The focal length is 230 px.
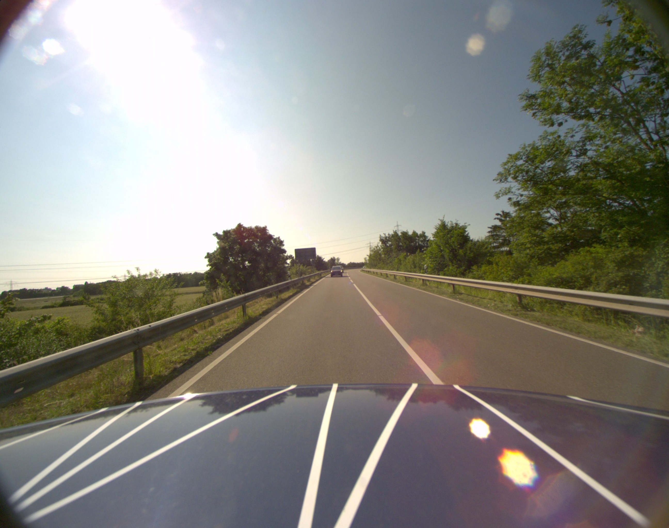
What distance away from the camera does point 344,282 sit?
70.2ft

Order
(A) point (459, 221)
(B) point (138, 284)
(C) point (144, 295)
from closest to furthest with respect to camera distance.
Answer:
(C) point (144, 295) < (B) point (138, 284) < (A) point (459, 221)

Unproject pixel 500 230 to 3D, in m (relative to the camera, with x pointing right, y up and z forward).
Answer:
(24.22, 5.25, 34.52)

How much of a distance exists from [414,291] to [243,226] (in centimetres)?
1458

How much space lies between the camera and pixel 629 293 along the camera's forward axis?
6472 mm

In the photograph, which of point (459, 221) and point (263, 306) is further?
point (459, 221)

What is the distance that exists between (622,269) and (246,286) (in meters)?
21.5

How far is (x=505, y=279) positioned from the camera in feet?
37.1

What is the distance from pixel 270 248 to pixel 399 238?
2417 cm

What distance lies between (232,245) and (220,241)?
8.56 ft

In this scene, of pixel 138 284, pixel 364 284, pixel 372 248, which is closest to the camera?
pixel 138 284

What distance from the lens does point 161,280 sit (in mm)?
12510

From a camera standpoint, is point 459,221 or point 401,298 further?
point 459,221

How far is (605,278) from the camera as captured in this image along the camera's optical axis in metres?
6.89

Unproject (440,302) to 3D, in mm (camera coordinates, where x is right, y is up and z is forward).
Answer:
(4305, -1471, 9631)

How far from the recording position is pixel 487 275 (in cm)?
1331

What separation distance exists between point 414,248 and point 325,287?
22.5 m

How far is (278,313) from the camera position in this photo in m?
8.46

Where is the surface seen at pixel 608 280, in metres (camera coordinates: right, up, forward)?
(7.86, -0.41, 6.77)

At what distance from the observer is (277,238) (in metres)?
22.9

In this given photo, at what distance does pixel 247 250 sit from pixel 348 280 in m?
10.7

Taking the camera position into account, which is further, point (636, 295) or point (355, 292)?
point (355, 292)

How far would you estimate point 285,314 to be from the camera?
8.24 meters
